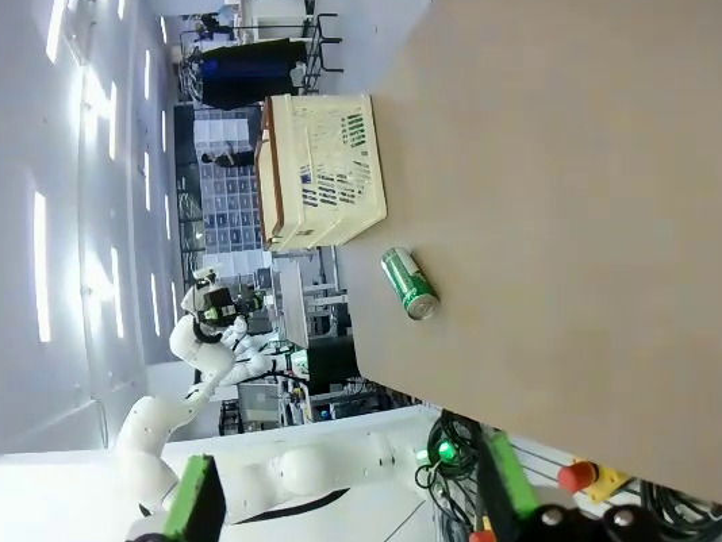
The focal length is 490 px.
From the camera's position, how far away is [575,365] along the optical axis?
44.1 cm

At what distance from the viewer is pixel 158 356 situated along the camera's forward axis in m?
5.022

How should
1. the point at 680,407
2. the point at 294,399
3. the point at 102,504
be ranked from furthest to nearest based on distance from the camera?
the point at 294,399 > the point at 102,504 > the point at 680,407

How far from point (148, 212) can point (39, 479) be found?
412.2 cm

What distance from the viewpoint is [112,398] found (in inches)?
144.13

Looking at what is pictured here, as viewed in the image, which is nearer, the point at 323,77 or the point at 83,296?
the point at 83,296

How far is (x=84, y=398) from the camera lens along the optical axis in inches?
123.20

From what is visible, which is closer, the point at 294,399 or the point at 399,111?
the point at 399,111

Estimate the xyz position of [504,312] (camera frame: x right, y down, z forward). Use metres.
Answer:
(0.171, 0.049, 0.563)

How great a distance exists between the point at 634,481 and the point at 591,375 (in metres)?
0.204

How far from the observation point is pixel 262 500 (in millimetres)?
883

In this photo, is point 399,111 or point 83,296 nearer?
point 399,111

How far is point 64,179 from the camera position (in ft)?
10.729

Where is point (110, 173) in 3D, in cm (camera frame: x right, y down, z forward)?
(-245.3, -98.1, 432.2)

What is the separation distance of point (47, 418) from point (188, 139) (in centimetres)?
381.5

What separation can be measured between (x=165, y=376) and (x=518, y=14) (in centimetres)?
528.7

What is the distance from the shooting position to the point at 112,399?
3660mm

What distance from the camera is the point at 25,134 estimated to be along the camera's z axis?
2.618m

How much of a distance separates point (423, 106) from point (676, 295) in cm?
49.3

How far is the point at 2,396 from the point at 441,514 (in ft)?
7.577

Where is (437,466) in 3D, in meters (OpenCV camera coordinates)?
(0.161, 0.406, 0.956)

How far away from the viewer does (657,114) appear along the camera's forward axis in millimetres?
310

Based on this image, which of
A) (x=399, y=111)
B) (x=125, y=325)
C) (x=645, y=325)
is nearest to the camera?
(x=645, y=325)
